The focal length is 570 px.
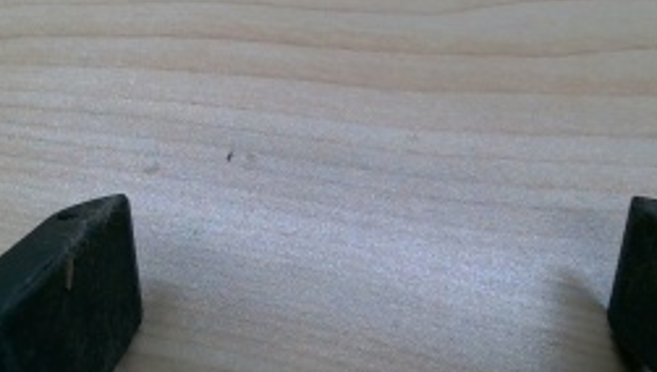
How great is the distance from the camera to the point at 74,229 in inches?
2.90

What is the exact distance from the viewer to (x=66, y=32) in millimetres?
130

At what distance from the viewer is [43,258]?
6.6 centimetres

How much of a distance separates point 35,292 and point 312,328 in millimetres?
48

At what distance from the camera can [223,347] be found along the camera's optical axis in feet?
0.314

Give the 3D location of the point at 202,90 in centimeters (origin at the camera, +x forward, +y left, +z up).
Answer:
(12.2, 2.7, 2.0)

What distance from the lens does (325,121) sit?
0.118 m

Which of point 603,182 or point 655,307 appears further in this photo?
point 603,182

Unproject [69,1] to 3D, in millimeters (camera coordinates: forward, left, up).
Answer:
(134, 61, 43)

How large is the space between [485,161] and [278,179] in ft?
0.135

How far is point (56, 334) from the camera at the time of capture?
0.065 metres

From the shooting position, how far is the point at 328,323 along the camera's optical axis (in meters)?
0.098

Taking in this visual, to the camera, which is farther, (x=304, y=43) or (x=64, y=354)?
(x=304, y=43)

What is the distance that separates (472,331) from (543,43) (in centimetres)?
6.9

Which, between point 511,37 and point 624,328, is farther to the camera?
point 511,37

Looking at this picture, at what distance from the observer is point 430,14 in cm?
13.2

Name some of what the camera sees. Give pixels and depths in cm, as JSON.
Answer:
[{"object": "bench", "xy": [323, 51], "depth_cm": 12.7}]

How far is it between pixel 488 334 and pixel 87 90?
94 mm
